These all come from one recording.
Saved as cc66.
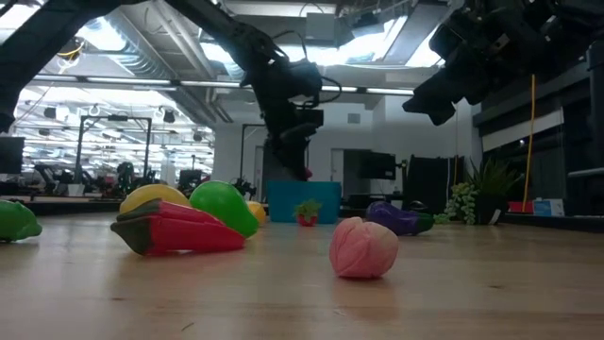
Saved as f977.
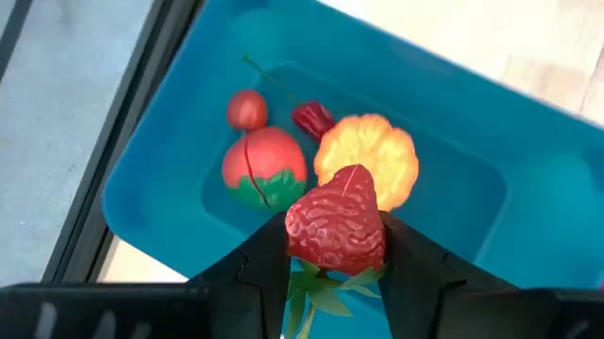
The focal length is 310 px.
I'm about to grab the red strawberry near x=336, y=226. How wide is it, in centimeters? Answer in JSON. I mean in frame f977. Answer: {"answer_cm": 2.7}
